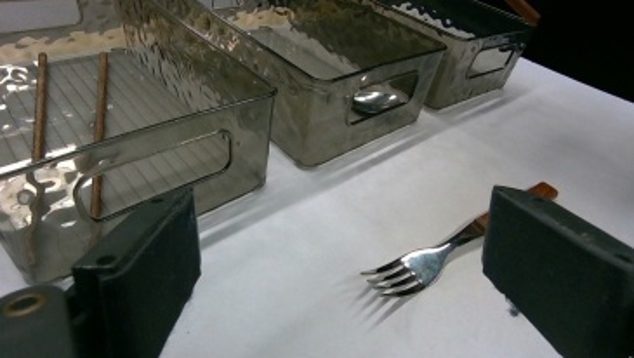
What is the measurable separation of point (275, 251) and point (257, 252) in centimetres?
1.1

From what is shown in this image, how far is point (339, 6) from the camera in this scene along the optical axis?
40.8 centimetres

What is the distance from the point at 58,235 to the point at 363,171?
0.207 metres

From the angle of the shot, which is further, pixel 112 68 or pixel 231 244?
pixel 112 68

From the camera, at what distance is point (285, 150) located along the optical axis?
0.300m

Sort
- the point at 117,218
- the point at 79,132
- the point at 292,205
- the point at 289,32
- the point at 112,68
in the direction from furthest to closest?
the point at 289,32
the point at 112,68
the point at 79,132
the point at 292,205
the point at 117,218

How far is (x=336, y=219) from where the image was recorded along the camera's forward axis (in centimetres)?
25.8

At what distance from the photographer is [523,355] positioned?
0.664 feet

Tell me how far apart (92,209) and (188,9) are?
20.4 cm

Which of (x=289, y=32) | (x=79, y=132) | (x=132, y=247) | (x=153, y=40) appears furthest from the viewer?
(x=289, y=32)

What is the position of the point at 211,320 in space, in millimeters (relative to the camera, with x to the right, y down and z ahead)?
(-54, 72, 191)

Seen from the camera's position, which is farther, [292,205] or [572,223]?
[292,205]

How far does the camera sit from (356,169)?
303mm

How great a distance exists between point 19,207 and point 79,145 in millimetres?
132

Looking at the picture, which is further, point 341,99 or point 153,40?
point 153,40

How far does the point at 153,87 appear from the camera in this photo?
346 millimetres

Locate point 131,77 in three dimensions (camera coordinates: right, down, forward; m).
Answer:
(-0.176, -0.096, 0.354)

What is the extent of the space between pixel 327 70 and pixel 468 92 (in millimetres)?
157

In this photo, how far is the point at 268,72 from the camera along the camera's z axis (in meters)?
0.275

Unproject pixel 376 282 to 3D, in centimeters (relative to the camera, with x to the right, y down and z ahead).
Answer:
(3.5, 6.2, 22.4)

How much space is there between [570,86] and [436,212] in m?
0.379

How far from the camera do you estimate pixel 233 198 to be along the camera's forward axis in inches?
9.96

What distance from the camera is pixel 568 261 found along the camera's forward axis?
7.2 cm
